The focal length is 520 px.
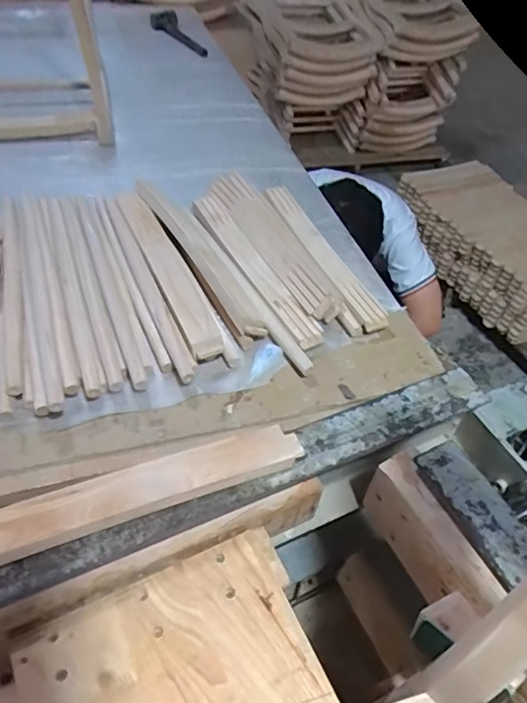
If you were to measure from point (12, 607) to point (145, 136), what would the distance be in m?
0.993

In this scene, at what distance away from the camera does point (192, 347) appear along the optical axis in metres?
0.690

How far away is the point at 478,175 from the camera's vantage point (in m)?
2.015

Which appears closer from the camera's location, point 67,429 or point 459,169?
point 67,429

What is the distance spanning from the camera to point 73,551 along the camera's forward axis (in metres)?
0.480

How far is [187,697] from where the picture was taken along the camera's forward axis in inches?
17.18

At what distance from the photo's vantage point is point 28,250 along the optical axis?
77.9cm

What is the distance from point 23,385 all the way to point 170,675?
14.51 inches

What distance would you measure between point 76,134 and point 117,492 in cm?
87.8

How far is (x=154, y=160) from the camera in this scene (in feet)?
3.593

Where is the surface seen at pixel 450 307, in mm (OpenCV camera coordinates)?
(693, -164, 1926)

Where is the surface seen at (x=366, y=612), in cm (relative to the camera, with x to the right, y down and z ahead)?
(14.5, 36.6, 72.6)

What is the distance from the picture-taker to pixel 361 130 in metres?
2.392

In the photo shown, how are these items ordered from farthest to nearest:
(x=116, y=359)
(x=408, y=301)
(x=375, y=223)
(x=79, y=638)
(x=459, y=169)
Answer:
(x=459, y=169) > (x=408, y=301) > (x=375, y=223) > (x=116, y=359) > (x=79, y=638)

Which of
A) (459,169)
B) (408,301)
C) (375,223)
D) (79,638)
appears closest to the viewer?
(79,638)

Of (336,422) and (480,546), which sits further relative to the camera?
(336,422)

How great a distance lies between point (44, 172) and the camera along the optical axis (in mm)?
1018

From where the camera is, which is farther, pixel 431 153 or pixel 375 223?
pixel 431 153

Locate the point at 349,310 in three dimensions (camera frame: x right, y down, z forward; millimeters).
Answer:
(127, -59, 763)

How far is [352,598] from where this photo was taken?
73.8 centimetres

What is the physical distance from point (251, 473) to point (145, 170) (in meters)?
0.790

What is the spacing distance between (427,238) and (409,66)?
987 mm

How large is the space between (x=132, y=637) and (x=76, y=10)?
3.481ft
